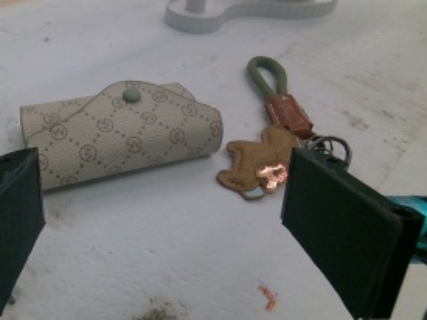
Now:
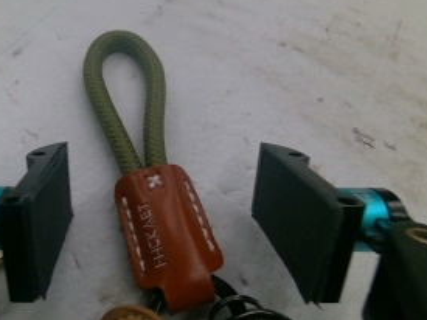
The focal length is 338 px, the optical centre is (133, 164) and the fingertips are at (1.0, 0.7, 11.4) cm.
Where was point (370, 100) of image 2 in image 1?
[394, 103]
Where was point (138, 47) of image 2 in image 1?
[274, 64]
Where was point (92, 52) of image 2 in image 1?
[251, 62]
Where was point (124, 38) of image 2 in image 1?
[267, 60]
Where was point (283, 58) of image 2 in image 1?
[346, 81]
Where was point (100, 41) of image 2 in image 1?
[254, 59]
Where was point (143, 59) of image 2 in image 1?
[276, 70]
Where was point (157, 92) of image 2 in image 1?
[282, 85]
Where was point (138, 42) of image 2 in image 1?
[274, 63]
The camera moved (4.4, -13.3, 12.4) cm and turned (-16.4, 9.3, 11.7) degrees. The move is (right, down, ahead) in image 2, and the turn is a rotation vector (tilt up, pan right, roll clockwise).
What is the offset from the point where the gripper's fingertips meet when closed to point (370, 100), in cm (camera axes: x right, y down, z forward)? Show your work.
Same point in image 1: (394, 103)
Lens distortion: small
Without the rotation = (394, 103) rotated by (16.4, -9.3, -11.7) degrees = (312, -41)
Parallax in y = -41 - 100 = -141 px
Pixels from centre = -41 - 164 = -205 px
Depth = (focal length * move down - pixels from centre * move ahead) / parallax = (338 * (-13.3) - (-205) * 12.4) / (-141) = (-4495.4 - (-2542)) / (-141) = -1953.4 / (-141) = 13.9 cm
Right of the camera = (x - centre x) * depth / focal length = (370 - 133) * 13.9 / 338 = 9.7 cm
Down from the camera = (y - centre y) * depth / focal length = (100 - 164) * 13.9 / 338 = -2.6 cm
From the fingertips = (right, down, depth) - fingertips = (9.7, -2.6, 13.9) - (1.0, 0.7, 11.4) = (8.7, -3.3, 2.5) cm
If I closed now, would that point be between the fingertips? no
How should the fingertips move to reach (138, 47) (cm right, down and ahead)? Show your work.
Same point in image 1: (274, 64)
Lens distortion: small
Without the rotation = (274, 64) rotated by (16.4, -9.3, -11.7) degrees = (194, -70)
Parallax in y = -70 - 47 = -117 px
Pixels from centre = -70 - 164 = -234 px
Depth = (focal length * move down - pixels from centre * move ahead) / parallax = (338 * (-13.3) - (-234) * 12.4) / (-117) = (-4495.4 - (-2901.6)) / (-117) = -1593.8 / (-117) = 13.6 cm
Right of the camera = (x - centre x) * depth / focal length = (138 - 133) * 13.6 / 338 = 0.2 cm
Down from the camera = (y - centre y) * depth / focal length = (47 - 164) * 13.6 / 338 = -4.7 cm
From the fingertips = (right, down, depth) - fingertips = (0.2, -4.7, 13.6) - (1.0, 0.7, 11.4) = (-0.8, -5.4, 2.2) cm
If I closed now, would that point be between the fingertips? no
